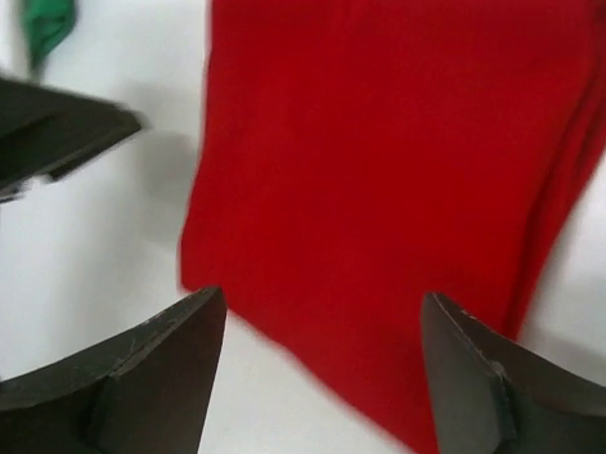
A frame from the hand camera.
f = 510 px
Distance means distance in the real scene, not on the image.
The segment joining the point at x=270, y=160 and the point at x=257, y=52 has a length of 7 centimeters.
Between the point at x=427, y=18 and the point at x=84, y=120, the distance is 20 centimeters.
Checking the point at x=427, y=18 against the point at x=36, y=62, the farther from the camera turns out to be the point at x=36, y=62.
